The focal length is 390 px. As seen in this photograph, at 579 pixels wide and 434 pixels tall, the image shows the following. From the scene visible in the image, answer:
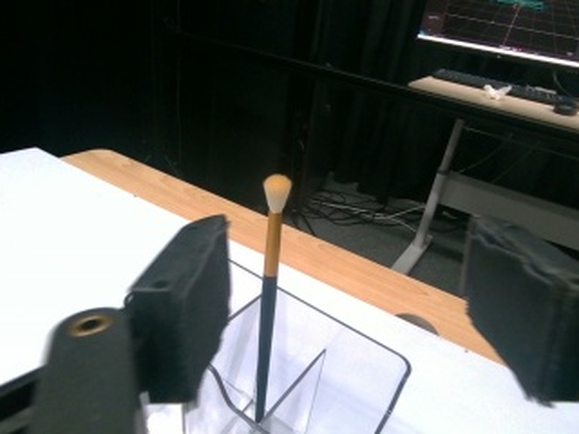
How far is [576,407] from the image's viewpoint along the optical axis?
28.6cm

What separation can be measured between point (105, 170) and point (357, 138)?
65.96 inches

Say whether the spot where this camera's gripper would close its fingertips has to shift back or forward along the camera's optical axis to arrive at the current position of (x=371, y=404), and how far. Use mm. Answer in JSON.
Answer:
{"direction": "forward", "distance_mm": 80}

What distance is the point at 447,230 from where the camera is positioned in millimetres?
1981

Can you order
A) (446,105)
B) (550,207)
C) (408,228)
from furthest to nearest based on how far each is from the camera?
1. (408,228)
2. (550,207)
3. (446,105)

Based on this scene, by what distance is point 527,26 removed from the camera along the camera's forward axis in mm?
1259

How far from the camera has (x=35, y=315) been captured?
307 mm

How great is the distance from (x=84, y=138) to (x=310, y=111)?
781 mm

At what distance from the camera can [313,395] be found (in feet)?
0.691

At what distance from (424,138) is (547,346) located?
1.993m

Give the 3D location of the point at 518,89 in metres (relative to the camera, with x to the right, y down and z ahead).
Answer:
(0.734, -0.409, 1.212)

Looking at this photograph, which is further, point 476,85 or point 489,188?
point 489,188

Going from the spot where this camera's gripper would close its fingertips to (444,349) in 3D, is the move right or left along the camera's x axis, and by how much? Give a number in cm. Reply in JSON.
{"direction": "right", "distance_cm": 11.5}

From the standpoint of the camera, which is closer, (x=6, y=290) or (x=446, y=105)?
(x=6, y=290)

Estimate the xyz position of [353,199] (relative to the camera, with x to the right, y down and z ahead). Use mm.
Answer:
(353, -94, 2131)

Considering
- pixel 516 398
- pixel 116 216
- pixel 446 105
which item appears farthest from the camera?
pixel 446 105

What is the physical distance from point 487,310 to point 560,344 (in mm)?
20

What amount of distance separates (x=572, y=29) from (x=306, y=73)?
0.879m

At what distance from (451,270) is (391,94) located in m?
0.970

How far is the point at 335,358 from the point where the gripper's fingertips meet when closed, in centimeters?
11.1

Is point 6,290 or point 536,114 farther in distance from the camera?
point 536,114

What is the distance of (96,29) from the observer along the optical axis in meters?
1.257

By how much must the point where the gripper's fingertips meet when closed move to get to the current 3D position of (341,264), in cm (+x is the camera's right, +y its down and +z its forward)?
(4.4, 4.8, 33.5)

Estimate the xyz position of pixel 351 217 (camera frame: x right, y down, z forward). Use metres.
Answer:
(0.323, 0.005, 2.009)

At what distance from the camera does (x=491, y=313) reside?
82mm

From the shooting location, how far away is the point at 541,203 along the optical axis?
57.14 inches

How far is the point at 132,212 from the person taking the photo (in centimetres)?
45.6
